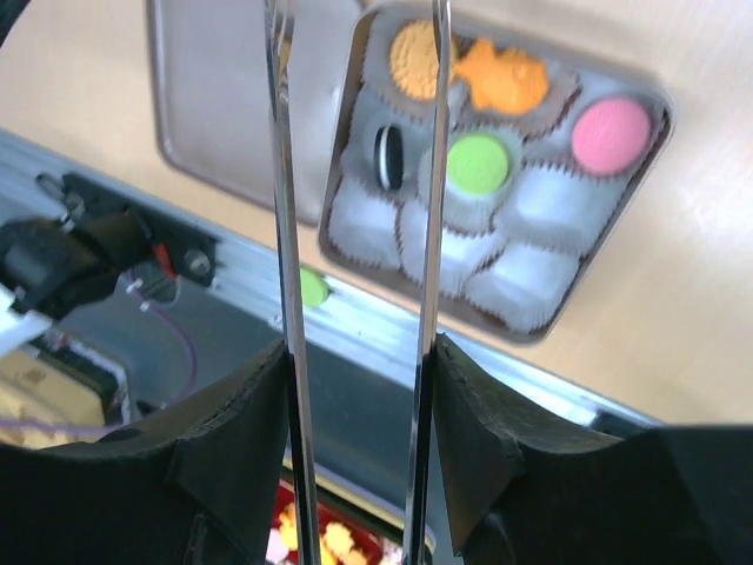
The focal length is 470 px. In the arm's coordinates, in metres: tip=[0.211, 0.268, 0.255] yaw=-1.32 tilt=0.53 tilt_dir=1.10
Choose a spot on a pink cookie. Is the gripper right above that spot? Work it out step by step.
Pink cookie: pixel (613, 130)
Where the gripper would land: (496, 169)
Gap right in the picture ≈ 0.065 m
Gap up in the picture ≈ 0.034 m
Picture right, in the arm's axes = (cos(yaw), sin(yaw)) = (cos(-1.32), sin(-1.32)) = (0.248, -0.969)
Picture up, in the arm's axes = (-sin(yaw), cos(yaw)) = (0.969, 0.248)
Move = gap right × picture right + gap up × picture up = 0.065 × (0.248, -0.969) + 0.034 × (0.969, 0.248) = (0.049, -0.055) m
Goal = tip + move = (0.211, 0.268) + (0.049, -0.055) = (0.260, 0.213) m
Distance to move = √(0.049² + (-0.055)²) = 0.074 m
Lined up (within 0.02 m)? 0.074 ≥ 0.02, so no
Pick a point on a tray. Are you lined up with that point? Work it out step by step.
Tray: pixel (600, 79)
Where the gripper would land: (496, 169)
Gap right in the picture ≈ 0.053 m
Gap up in the picture ≈ 0.060 m
Picture right, in the arm's axes = (cos(yaw), sin(yaw)) = (cos(-1.32), sin(-1.32)) = (0.248, -0.969)
Picture up, in the arm's axes = (-sin(yaw), cos(yaw)) = (0.969, 0.248)
Move = gap right × picture right + gap up × picture up = 0.053 × (0.248, -0.969) + 0.060 × (0.969, 0.248) = (0.071, -0.036) m
Goal = tip + move = (0.211, 0.268) + (0.071, -0.036) = (0.282, 0.232) m
Distance to move = √(0.071² + (-0.036)²) = 0.080 m
Lined up (within 0.02 m)? 0.080 ≥ 0.02, so no
